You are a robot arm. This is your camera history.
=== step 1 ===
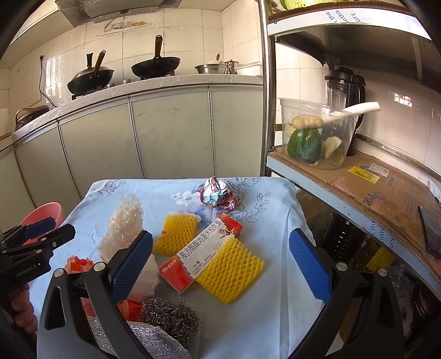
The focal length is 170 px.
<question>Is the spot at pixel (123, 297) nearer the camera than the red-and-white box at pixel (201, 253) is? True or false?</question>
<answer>True.</answer>
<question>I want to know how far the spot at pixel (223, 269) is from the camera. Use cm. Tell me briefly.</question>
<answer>18.5 cm, roughly.</answer>
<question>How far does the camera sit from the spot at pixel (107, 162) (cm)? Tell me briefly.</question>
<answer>Maybe 69.3 cm.</answer>
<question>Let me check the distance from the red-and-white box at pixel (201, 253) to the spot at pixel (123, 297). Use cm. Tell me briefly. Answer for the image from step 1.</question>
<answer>Somewhere around 15.0 cm.</answer>
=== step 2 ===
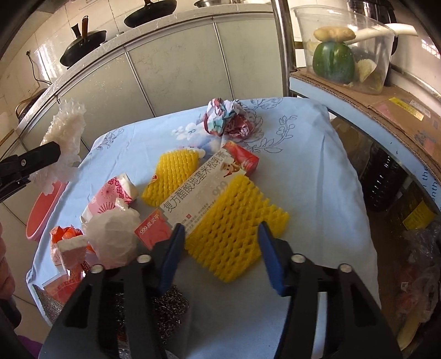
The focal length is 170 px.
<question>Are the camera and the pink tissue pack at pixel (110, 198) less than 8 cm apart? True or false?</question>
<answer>False.</answer>
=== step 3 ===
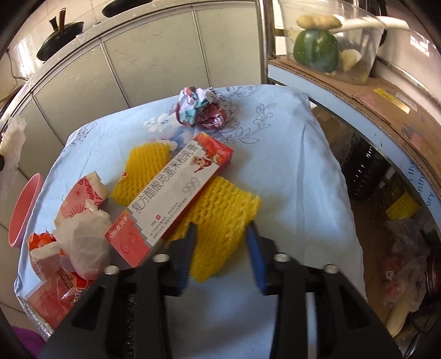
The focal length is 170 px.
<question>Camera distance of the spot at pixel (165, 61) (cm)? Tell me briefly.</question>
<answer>Depth: 56.5 cm.</answer>
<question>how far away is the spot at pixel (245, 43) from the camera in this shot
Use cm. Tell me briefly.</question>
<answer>Looks like 63.0 cm.</answer>
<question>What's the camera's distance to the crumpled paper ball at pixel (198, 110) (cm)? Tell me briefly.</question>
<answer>About 18.5 cm.</answer>
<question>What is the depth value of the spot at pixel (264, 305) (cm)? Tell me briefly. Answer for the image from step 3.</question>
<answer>Close to 9.3 cm.</answer>
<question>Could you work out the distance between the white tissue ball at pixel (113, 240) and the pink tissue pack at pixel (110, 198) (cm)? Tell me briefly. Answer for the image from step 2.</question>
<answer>Somewhere around 7.3 cm.</answer>
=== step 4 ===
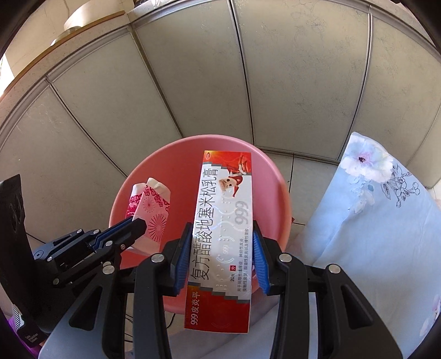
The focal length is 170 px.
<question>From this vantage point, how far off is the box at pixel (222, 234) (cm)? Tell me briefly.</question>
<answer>10.5 cm.</answer>
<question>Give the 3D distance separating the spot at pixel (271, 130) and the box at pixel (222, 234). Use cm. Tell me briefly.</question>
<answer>~63.1 cm</answer>
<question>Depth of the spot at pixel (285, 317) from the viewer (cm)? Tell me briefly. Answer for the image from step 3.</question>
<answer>4.2 cm, roughly.</answer>
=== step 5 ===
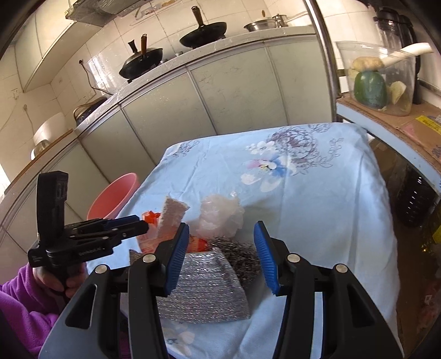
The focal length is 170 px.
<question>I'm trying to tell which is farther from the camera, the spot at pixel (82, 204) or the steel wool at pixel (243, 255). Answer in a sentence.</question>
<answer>The spot at pixel (82, 204) is farther.</answer>
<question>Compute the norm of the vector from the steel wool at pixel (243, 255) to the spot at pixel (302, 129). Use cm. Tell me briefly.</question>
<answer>Close to 29.1 cm.</answer>
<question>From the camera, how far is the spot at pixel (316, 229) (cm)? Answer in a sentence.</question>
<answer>That's 17.6 cm.</answer>
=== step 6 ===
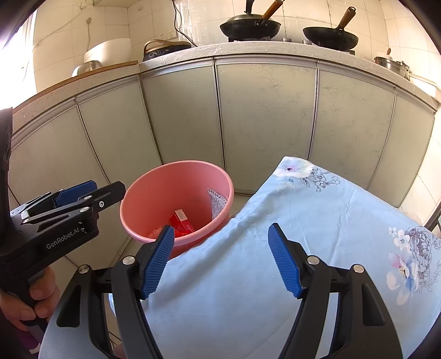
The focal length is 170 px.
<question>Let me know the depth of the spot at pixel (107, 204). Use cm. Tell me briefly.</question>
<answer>Looks like 12.5 cm.</answer>
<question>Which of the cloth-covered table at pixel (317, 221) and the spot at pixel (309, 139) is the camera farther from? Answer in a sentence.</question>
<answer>The spot at pixel (309, 139), it's more distant.</answer>
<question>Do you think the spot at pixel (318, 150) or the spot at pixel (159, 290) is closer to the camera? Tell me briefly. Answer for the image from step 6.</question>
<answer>The spot at pixel (159, 290), I think.</answer>
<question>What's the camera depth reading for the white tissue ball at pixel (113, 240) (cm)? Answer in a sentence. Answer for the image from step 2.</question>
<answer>It's 11.2 cm away.</answer>
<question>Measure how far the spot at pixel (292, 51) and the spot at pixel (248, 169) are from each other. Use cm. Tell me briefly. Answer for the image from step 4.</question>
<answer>Looks like 46.5 cm.</answer>
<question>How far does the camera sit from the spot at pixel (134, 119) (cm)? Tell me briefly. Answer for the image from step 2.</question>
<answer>68.4 cm or so.</answer>
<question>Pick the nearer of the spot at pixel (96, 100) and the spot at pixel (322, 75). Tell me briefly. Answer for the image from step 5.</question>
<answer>Going with the spot at pixel (322, 75).</answer>
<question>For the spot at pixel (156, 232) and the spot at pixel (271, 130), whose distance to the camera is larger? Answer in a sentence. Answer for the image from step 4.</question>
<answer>The more distant is the spot at pixel (271, 130).</answer>
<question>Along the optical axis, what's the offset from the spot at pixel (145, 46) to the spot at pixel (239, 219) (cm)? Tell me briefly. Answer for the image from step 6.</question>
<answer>Around -37.6 cm, I think.</answer>
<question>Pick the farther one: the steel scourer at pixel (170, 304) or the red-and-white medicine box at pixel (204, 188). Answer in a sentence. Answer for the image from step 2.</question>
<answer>It would be the red-and-white medicine box.</answer>
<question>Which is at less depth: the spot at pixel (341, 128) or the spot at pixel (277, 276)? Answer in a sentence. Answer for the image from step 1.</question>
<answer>Pretty sure it's the spot at pixel (277, 276).</answer>
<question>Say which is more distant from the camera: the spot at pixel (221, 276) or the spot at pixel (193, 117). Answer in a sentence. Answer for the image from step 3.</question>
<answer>The spot at pixel (193, 117) is farther.</answer>
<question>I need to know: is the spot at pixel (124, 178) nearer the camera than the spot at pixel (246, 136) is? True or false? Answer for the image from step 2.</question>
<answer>True.</answer>
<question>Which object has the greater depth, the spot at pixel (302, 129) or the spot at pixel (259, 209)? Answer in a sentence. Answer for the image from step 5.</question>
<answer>The spot at pixel (302, 129) is deeper.</answer>
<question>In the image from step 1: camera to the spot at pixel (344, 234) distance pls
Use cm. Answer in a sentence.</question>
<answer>The camera is 48.0 cm from the spot at pixel (344, 234).</answer>
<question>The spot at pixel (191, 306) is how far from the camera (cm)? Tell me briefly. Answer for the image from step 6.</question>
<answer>About 15.8 cm.</answer>
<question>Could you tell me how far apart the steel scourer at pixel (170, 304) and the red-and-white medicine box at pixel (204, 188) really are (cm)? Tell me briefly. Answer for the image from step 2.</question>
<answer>Around 10.1 cm, point to point.</answer>
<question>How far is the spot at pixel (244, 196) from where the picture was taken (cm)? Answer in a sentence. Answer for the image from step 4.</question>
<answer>The spot at pixel (244, 196) sits about 11.8 cm away.</answer>
